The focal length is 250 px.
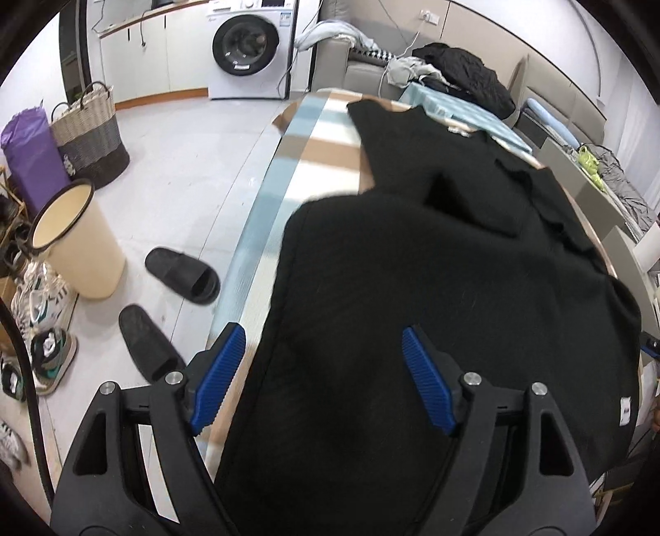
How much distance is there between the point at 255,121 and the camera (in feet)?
4.818

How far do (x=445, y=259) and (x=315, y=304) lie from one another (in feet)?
0.341

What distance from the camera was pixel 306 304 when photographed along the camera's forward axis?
15.1 centimetres

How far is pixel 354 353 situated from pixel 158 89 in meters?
2.719

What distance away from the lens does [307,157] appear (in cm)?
27.7

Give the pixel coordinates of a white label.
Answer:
(625, 410)

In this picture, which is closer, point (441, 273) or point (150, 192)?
point (441, 273)

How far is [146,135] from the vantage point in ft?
4.354

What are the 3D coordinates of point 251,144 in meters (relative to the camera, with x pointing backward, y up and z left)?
(-1.268, 0.646, 0.407)

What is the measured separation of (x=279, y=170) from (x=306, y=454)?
0.832 ft

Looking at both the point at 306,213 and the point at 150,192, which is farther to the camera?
the point at 150,192

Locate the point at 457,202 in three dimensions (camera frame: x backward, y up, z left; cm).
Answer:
(-23.9, 6.2, -14.1)

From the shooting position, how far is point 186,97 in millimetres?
1693

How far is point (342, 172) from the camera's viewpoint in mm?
267

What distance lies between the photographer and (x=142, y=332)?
0.564m

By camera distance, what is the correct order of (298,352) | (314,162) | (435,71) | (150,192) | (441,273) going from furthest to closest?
(435,71), (150,192), (314,162), (441,273), (298,352)

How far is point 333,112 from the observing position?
0.375 meters

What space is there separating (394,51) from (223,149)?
5.478 feet
